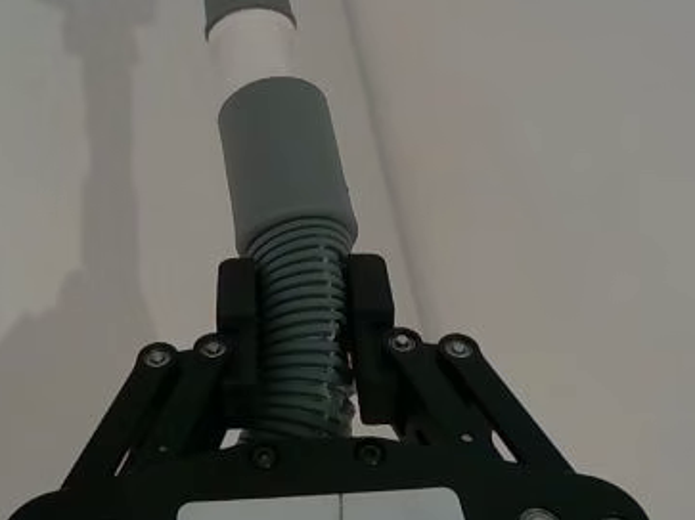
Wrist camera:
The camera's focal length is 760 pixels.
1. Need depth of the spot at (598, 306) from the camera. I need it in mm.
481 millimetres
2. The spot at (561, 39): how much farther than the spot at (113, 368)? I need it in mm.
205 millimetres
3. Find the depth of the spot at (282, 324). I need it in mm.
164 millimetres
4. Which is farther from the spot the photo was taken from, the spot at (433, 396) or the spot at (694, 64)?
the spot at (694, 64)
